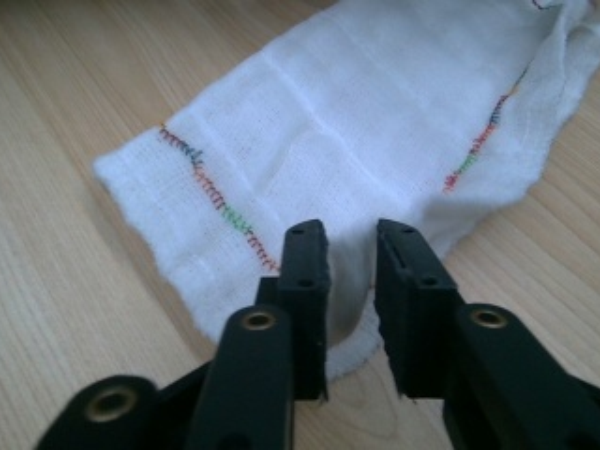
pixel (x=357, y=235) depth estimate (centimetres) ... 14.6
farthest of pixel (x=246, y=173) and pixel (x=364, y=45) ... pixel (x=364, y=45)
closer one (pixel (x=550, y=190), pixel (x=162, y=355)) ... pixel (x=162, y=355)
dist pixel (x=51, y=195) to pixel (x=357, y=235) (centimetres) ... 11.7
